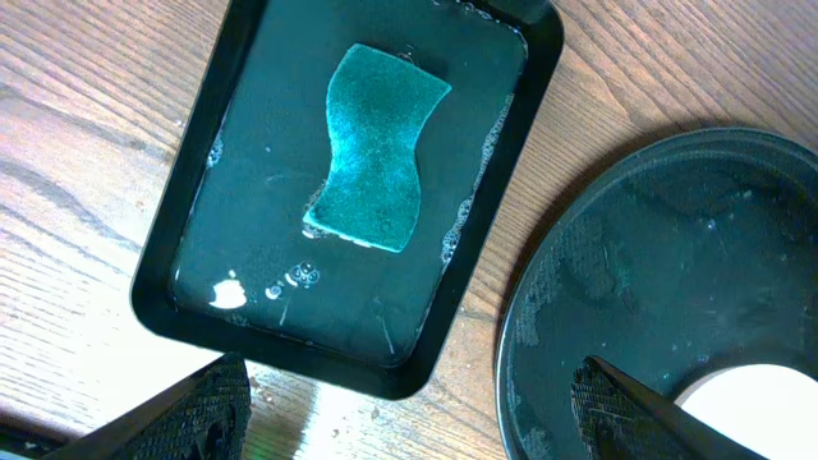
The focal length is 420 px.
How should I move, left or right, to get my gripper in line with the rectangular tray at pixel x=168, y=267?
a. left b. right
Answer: a. left
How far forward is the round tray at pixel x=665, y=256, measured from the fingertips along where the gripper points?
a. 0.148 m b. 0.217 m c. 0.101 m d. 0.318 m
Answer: b. 0.217 m
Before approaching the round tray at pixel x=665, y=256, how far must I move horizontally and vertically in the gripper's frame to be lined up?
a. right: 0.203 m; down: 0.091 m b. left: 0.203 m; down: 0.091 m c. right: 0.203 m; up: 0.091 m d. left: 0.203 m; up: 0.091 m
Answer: a. right: 0.203 m; down: 0.091 m
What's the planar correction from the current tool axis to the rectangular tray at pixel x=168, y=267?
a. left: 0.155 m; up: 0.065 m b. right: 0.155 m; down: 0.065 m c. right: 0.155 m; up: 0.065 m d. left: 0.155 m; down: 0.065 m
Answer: d. left: 0.155 m; down: 0.065 m
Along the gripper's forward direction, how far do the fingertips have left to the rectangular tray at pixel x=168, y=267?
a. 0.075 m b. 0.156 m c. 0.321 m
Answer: b. 0.156 m
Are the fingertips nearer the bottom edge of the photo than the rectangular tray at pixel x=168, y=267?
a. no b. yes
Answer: b. yes
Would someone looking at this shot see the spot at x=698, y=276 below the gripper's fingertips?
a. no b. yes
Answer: a. no
